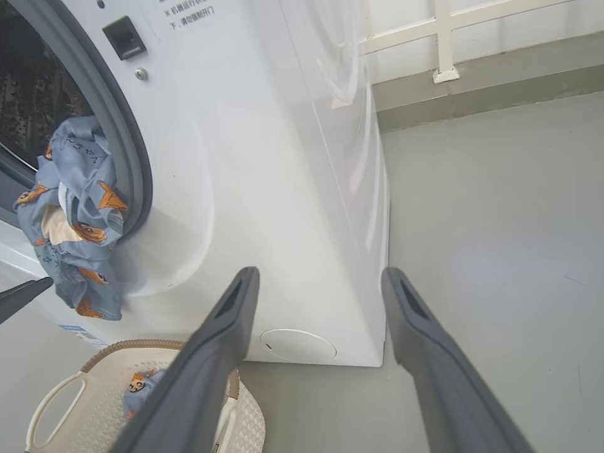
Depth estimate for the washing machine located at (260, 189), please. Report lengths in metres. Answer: The washing machine located at (260, 189) appears at a camera distance of 0.226 m.
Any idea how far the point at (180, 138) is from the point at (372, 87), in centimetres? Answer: A straight line from the point at (180, 138) to the point at (372, 87) would be 85.8 cm long.
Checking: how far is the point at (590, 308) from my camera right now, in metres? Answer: The range from the camera to the point at (590, 308) is 0.373 m.
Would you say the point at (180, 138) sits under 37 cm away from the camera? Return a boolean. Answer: True
